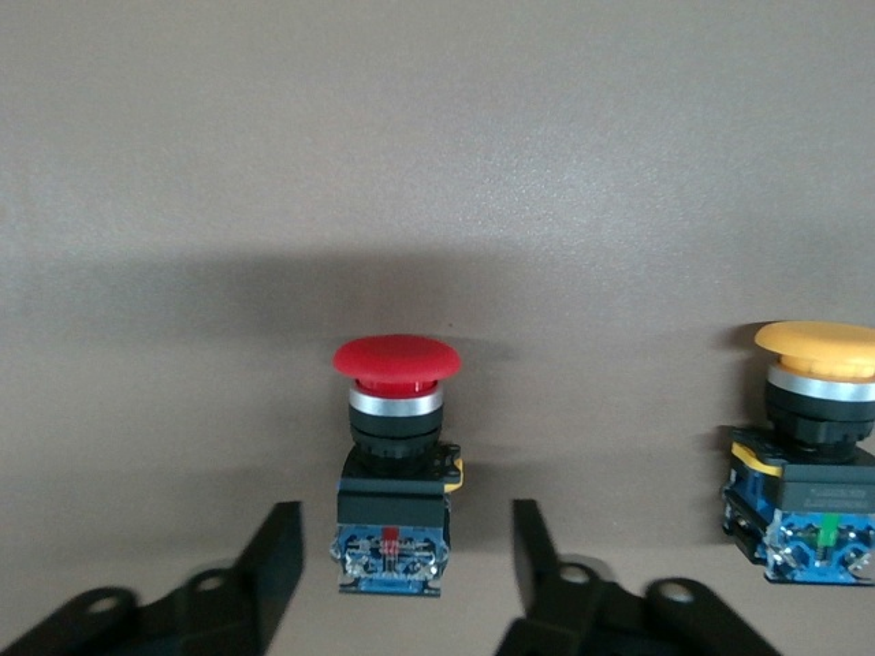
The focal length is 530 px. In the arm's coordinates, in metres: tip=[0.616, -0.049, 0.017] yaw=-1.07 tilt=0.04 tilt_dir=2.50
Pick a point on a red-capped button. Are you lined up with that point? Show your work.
Red-capped button: at (398, 453)
Spot straight below the gripper: (405, 522)
Error right in the picture ≈ -0.001 m
Error up in the picture ≈ 0.026 m
Picture right, in the arm's axes = (cos(yaw), sin(yaw)) = (cos(-1.07), sin(-1.07)) = (0.480, -0.877)
Picture up, in the arm's axes = (-sin(yaw), cos(yaw)) = (0.877, 0.480)
Move = error right × picture right + error up × picture up = -0.001 × (0.480, -0.877) + 0.026 × (0.877, 0.480) = (0.022, 0.013) m
New position = tip + move = (0.616, -0.049) + (0.022, 0.013) = (0.638, -0.036) m
Length of the move = √(0.022² + 0.013²) = 0.026 m
Lined up (within 0.02 m)? 0.026 ≥ 0.02, so no
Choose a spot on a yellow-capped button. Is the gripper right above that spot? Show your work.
Yellow-capped button: at (814, 453)
Spot straight below the gripper: (405, 522)
Error right in the picture ≈ 0.120 m
Error up in the picture ≈ 0.024 m
Picture right, in the arm's axes = (cos(yaw), sin(yaw)) = (cos(-1.07), sin(-1.07)) = (0.480, -0.877)
Picture up, in the arm's axes = (-sin(yaw), cos(yaw)) = (0.877, 0.480)
Move = error right × picture right + error up × picture up = 0.120 × (0.480, -0.877) + 0.024 × (0.877, 0.480) = (0.079, -0.094) m
New position = tip + move = (0.616, -0.049) + (0.079, -0.094) = (0.695, -0.143) m
Length of the move = √(0.079² + (-0.094)²) = 0.123 m
Lined up (within 0.02 m)? 0.123 ≥ 0.02, so no
